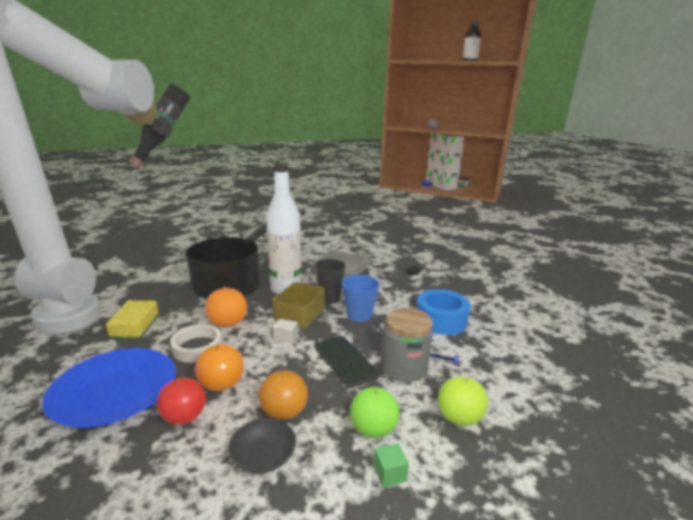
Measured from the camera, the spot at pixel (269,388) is 0.622 metres away.
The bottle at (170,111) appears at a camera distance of 1.122 metres.
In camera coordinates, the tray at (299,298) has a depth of 0.987 metres.
